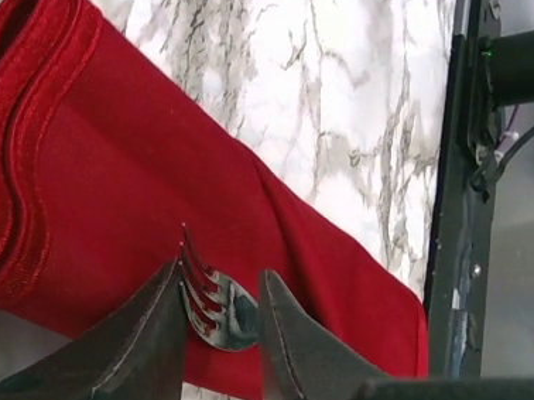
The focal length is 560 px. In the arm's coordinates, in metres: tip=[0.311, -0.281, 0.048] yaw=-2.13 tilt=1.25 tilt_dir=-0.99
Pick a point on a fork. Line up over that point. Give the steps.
Fork: pixel (221, 311)
Where the gripper would land: (144, 285)
Error right in the picture ≈ 0.018 m
Error up in the picture ≈ -0.008 m
Picture right, in the arm's axes = (cos(yaw), sin(yaw)) = (cos(-2.13), sin(-2.13)) = (-0.531, -0.848)
Picture up, in the arm's axes = (-sin(yaw), cos(yaw)) = (0.848, -0.531)
Move = error right * picture right + error up * picture up = 0.018 * (-0.531, -0.848) + (-0.008) * (0.848, -0.531) = (-0.016, -0.011) m
New position = tip + move = (0.311, -0.281) + (-0.016, -0.011) = (0.295, -0.292) m
Distance to move = sqrt((-0.016)^2 + (-0.011)^2) = 0.019 m
Already lined up (within 0.02 m)? 0.019 < 0.02, so yes
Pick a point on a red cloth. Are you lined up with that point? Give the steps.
Red cloth: pixel (74, 170)
Where the gripper would land: (144, 285)
Error right in the picture ≈ -0.037 m
Error up in the picture ≈ 0.027 m
Picture right, in the arm's axes = (cos(yaw), sin(yaw)) = (cos(-2.13), sin(-2.13)) = (-0.531, -0.848)
Picture up, in the arm's axes = (-sin(yaw), cos(yaw)) = (0.848, -0.531)
Move = error right * picture right + error up * picture up = -0.037 * (-0.531, -0.848) + 0.027 * (0.848, -0.531) = (0.043, 0.017) m
New position = tip + move = (0.311, -0.281) + (0.043, 0.017) = (0.354, -0.264) m
Distance to move = sqrt(0.043^2 + 0.017^2) = 0.046 m
Lined up (within 0.02 m)? 0.046 >= 0.02, so no
